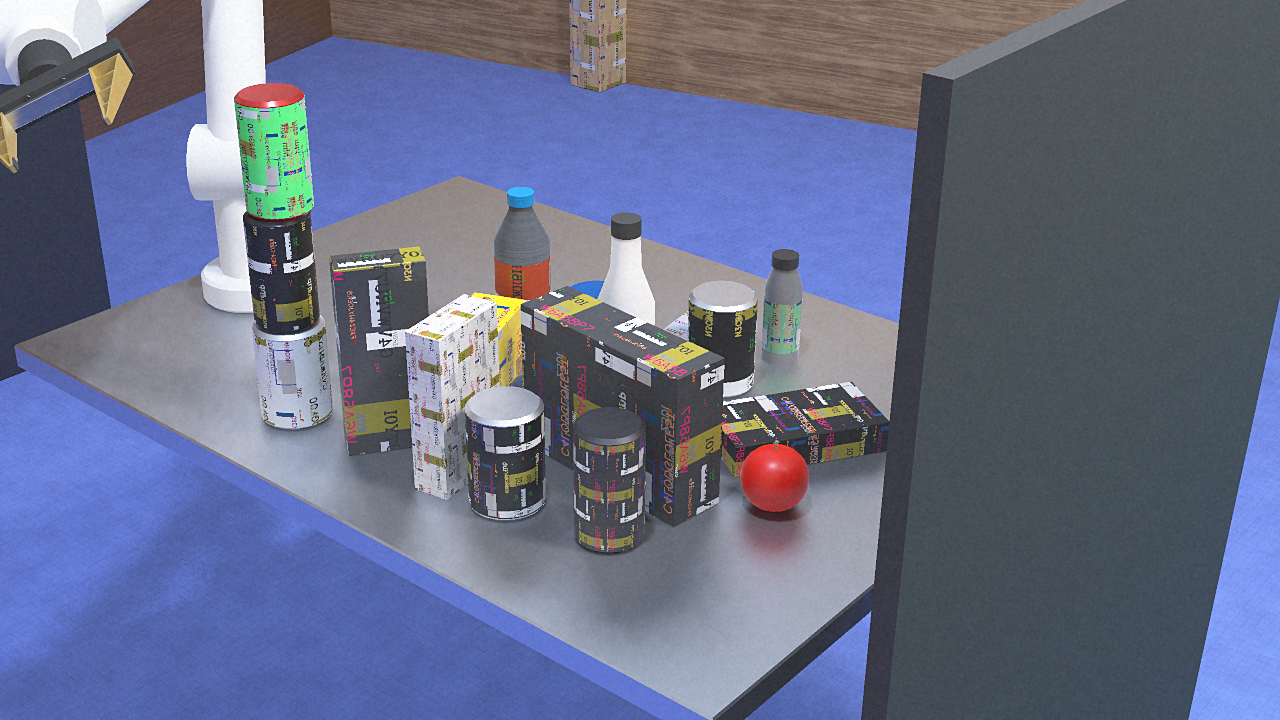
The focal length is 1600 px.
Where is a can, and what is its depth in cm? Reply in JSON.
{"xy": [505, 453], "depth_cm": 148.1}
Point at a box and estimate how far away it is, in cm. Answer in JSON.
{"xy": [376, 343], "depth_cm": 157.4}
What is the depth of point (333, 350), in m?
1.829
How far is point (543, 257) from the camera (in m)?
1.780
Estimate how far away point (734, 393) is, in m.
1.734
